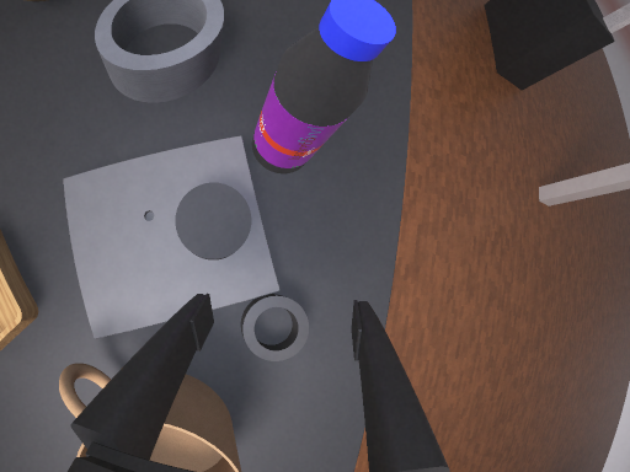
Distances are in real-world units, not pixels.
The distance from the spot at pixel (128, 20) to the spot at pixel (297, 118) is 192 mm.
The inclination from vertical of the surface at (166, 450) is 90 deg.
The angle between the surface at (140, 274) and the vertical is 90 deg.
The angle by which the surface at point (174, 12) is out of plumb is 0 deg.
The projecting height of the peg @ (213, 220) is 24 mm.
